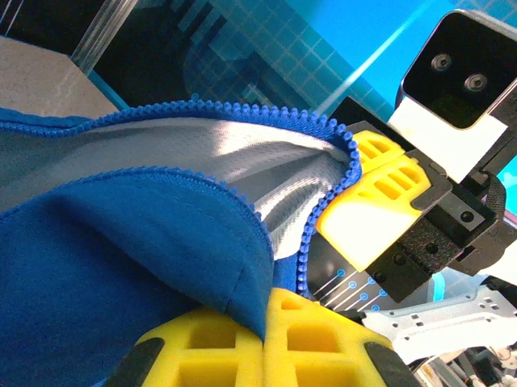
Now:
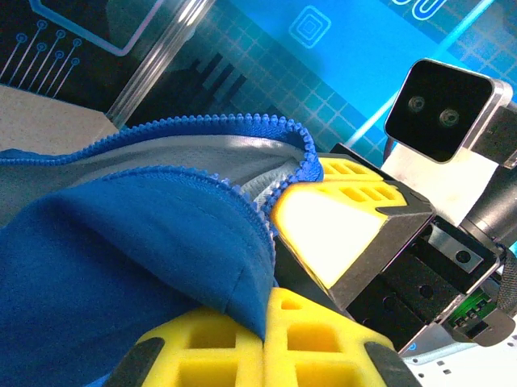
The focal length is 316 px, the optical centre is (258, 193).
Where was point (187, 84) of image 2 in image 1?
[161, 24]
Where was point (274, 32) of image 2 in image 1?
out of view
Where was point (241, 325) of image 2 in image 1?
on the gripper
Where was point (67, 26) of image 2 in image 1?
out of view
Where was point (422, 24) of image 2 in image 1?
out of view
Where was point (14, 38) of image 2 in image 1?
out of view
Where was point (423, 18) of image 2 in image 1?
out of view
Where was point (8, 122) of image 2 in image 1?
out of view
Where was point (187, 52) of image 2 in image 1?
out of view
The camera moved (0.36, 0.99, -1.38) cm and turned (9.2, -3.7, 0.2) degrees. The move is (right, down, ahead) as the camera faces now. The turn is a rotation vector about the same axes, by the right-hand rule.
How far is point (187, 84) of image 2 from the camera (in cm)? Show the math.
Same point in image 1: (161, 24)
Lens distortion: small
With the camera's turn undone = (161, 24) rotated by (-9.2, 3.7, -0.2) degrees = (188, 87)
Disparity in y = 87 - 84 = 3 px, too small to triangulate
Depth ≈ 78.2 cm
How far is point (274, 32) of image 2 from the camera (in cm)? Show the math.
Same point in image 1: out of view, so can't triangulate
Depth ≈ 70.4 cm
